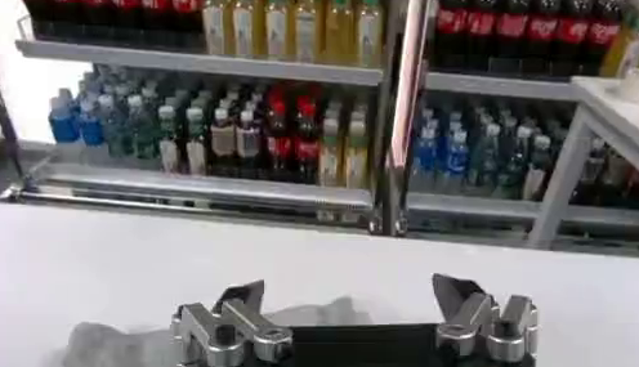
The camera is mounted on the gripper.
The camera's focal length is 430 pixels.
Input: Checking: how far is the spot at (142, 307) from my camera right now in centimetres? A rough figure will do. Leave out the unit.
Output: 28
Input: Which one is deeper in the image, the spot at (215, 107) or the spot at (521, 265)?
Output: spot at (215, 107)
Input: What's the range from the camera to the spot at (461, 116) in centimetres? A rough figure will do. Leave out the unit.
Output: 119
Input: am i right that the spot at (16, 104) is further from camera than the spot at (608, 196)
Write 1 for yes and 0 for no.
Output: 1
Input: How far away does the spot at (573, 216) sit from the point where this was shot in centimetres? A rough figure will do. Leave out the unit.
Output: 110
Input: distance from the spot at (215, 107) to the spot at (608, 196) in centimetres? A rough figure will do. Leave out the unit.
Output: 110
